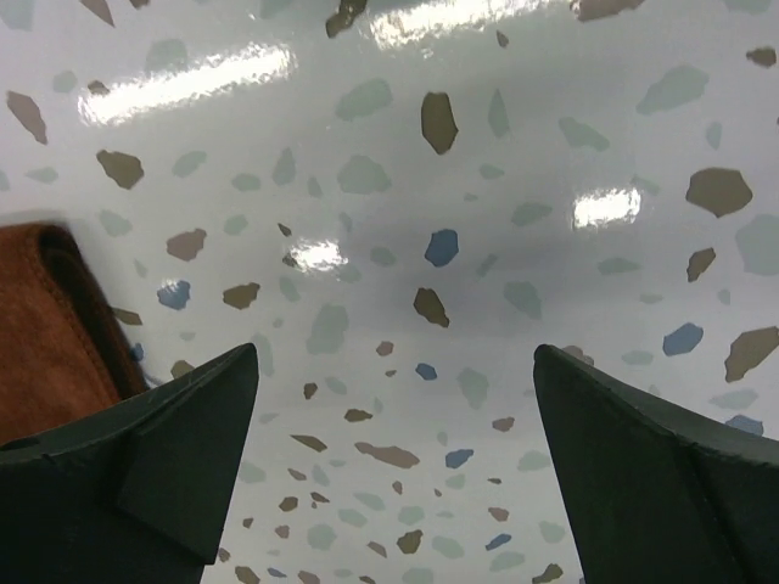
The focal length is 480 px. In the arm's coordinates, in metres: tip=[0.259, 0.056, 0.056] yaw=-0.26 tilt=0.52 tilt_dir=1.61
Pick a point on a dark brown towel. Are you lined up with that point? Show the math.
Dark brown towel: at (68, 368)
Where the gripper would land: (416, 298)
Error right in the picture ≈ -0.168 m
Error up in the picture ≈ -0.045 m
Picture right, in the arm's axes = (cos(yaw), sin(yaw)) = (cos(-0.26), sin(-0.26)) = (0.966, -0.257)
Picture up, in the arm's axes = (-sin(yaw), cos(yaw)) = (0.257, 0.966)
Move = error right × picture right + error up × picture up = -0.168 × (0.966, -0.257) + (-0.045) × (0.257, 0.966) = (-0.174, 0.000) m
Target = tip + move = (0.259, 0.056) + (-0.174, 0.000) = (0.085, 0.056) m
Length of the move = √((-0.174)² + 0.000²) = 0.174 m
Lined up (within 0.02 m)? 0.174 ≥ 0.02, so no
